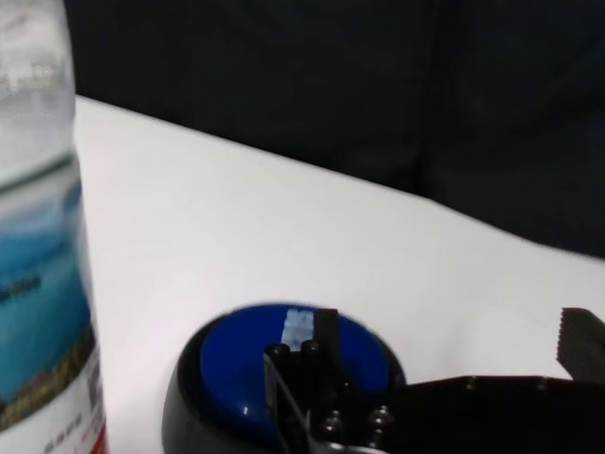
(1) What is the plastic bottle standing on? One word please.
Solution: Table
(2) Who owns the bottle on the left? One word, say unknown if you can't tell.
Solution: Unknown
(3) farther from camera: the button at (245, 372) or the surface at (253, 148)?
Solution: surface at (253, 148)
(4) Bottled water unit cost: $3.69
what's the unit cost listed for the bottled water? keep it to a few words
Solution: $3.69 per unit
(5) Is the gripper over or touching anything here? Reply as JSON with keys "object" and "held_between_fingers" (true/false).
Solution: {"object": "blue button", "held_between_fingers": false}
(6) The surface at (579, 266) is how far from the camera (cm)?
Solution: 35.6
